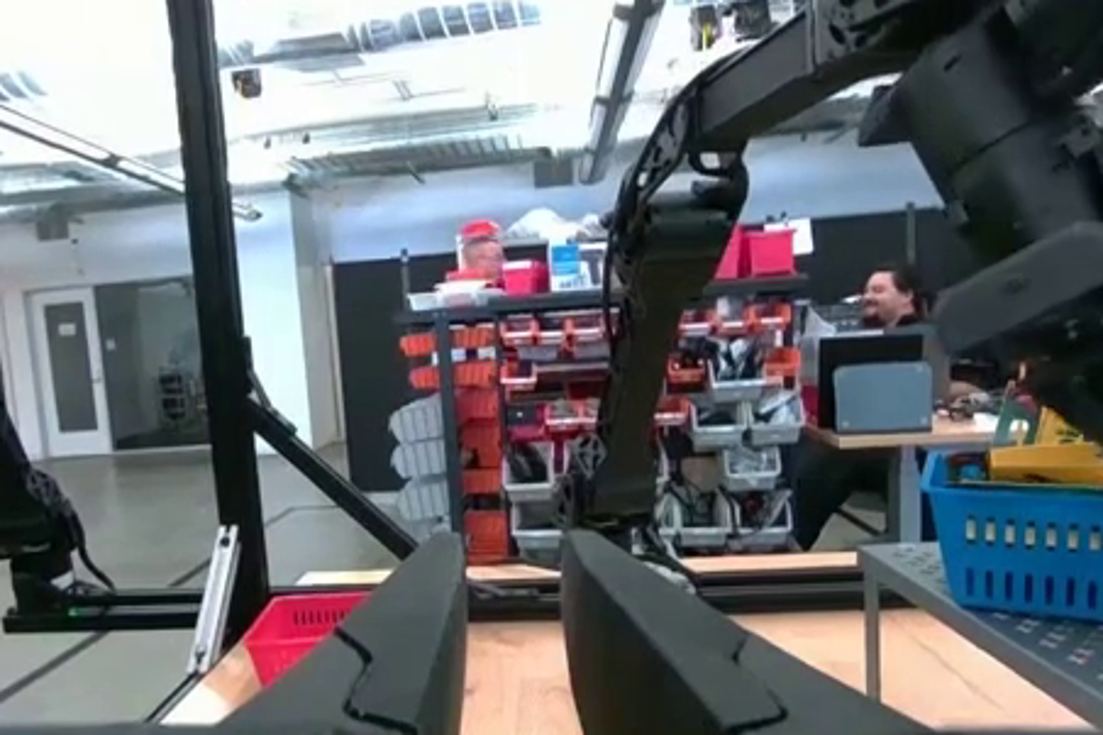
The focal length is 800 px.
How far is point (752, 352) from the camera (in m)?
2.296
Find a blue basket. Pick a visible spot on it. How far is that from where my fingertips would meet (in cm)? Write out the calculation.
Where the fingertips would meet: pixel (517, 565), depth ≈ 10.9 cm
Blue basket: pixel (1077, 555), depth ≈ 34.1 cm
Ahead = object depth - fingertip depth = 34.1 - 10.9 = 23.2 cm
Right of the fingertips ≈ 26.6 cm
Down from the fingertips ≈ 3.6 cm
Total distance = √(ahead² + right² + down²) = √(23.2² + 26.6² + 3.6²) = 35.5 cm
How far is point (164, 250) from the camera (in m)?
4.813
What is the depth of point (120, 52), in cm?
375.3
